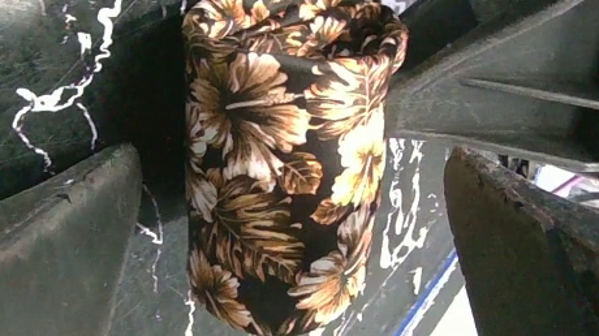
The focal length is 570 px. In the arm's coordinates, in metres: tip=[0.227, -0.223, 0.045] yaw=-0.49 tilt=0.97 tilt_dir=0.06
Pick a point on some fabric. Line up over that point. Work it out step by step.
Fabric: at (322, 77)
Where the gripper would land: (289, 153)
Gap right in the picture ≈ -0.014 m, ignoring height (the point only appears right of the landing spot because of the viewpoint)
Gap up in the picture ≈ 0.033 m
Picture right, in the arm's axes = (cos(yaw), sin(yaw)) = (cos(-0.49), sin(-0.49)) = (0.882, -0.471)
Picture up, in the arm's axes = (-sin(yaw), cos(yaw)) = (0.471, 0.882)
Move = gap right · picture right + gap up · picture up = -0.014 · (0.882, -0.471) + 0.033 · (0.471, 0.882) = (0.003, 0.036) m
Target = tip + move = (0.227, -0.223) + (0.003, 0.036) = (0.230, -0.187) m
Length of the move = √(0.003² + 0.036²) = 0.036 m
Already lined up (within 0.02 m)? 0.036 ≥ 0.02, so no
